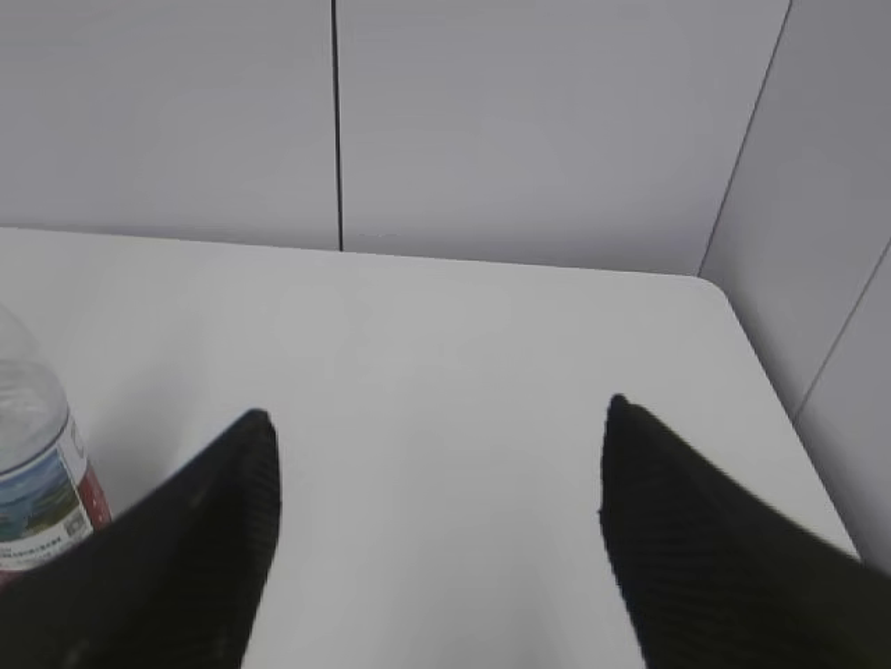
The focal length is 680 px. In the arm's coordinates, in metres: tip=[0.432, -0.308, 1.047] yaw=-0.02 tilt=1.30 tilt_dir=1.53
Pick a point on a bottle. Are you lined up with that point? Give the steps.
Bottle: at (41, 481)
Spot straight below the gripper: below the image
Gap right in the image ≈ -0.165 m
Gap up in the image ≈ 0.122 m
Image right, in the arm's axes = (cos(yaw), sin(yaw)) = (cos(-0.02), sin(-0.02)) = (1.000, -0.020)
Image up, in the arm's axes = (-sin(yaw), cos(yaw)) = (0.020, 1.000)
Move = gap right · image right + gap up · image up = -0.165 · (1.000, -0.020) + 0.122 · (0.020, 1.000) = (-0.163, 0.125) m
Goal = tip + move = (0.432, -0.308) + (-0.163, 0.125) = (0.269, -0.183) m
Length of the move = √((-0.163)² + 0.125²) = 0.205 m
Lined up (within 0.02 m)? 0.205 ≥ 0.02, so no
